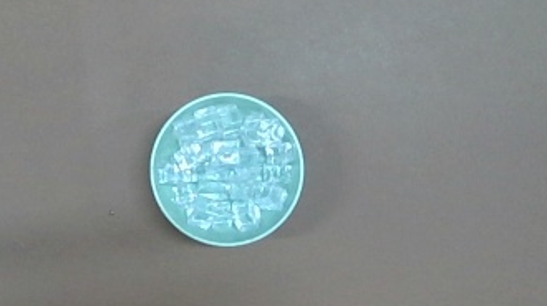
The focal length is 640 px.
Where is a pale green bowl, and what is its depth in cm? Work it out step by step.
Position in the image: (227, 169)
Edge pixels: (150, 170), (304, 170)
Apparent size = 304 - 150 = 154 px
Real size ≈ 13.6 cm
Depth = focal length · real size / apparent size = 640 · 13.6 / 154 = 56.5 cm
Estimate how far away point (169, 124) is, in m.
0.557
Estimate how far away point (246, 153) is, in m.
0.575
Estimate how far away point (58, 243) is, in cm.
62.7
